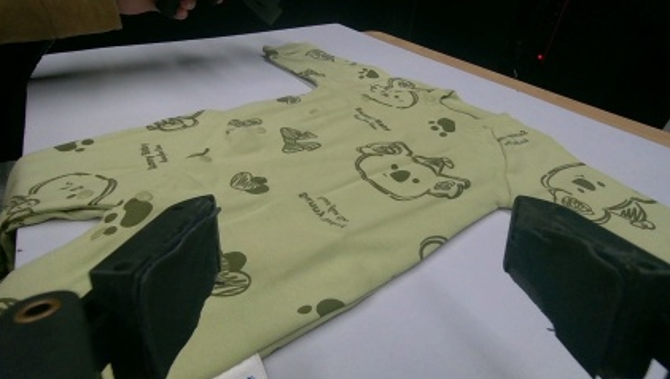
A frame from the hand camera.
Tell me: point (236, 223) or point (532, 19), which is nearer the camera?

Point (236, 223) is nearer the lens.

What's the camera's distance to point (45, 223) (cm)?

I'd say 21.3 cm.

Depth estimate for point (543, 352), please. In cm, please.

Approximately 15.9 cm.

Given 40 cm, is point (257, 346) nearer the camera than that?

Yes.

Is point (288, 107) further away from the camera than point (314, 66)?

No.

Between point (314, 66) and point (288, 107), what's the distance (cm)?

14.1 cm

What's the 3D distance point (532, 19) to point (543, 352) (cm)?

Straight line: 198.3 cm.

